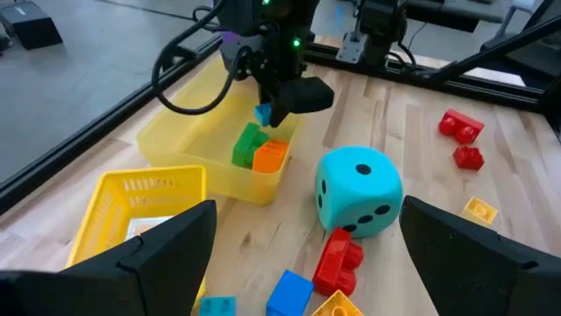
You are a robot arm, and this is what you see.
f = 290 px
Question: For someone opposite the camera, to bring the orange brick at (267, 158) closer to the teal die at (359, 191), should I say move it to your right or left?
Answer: left

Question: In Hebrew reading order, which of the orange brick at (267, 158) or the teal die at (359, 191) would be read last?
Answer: the orange brick

